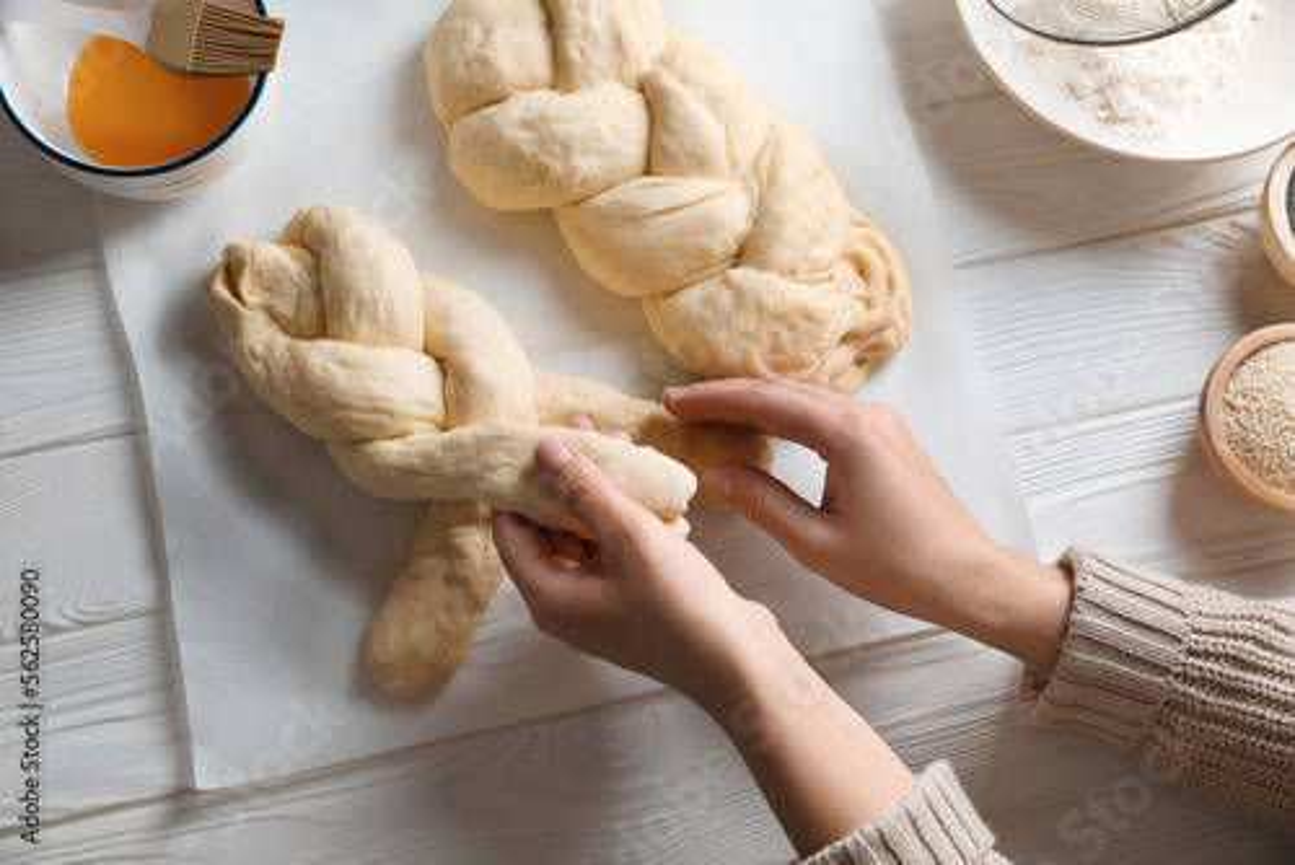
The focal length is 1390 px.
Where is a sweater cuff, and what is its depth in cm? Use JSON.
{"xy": [1109, 656], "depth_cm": 60.4}
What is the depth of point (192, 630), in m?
0.62
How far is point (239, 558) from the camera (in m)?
0.63
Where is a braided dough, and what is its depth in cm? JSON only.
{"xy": [436, 418], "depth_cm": 60.4}
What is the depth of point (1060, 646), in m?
0.61
